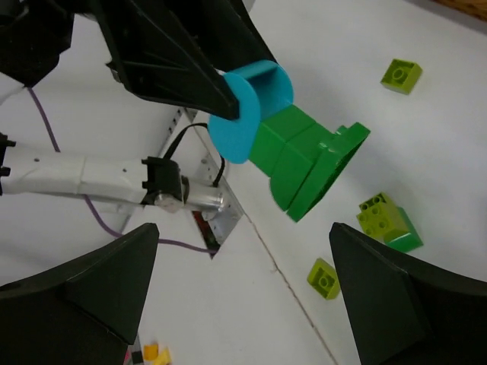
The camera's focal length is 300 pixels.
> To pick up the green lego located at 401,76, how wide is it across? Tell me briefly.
1.4 inches wide.
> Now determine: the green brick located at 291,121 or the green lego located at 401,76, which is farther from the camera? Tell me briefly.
I'd go with the green lego.
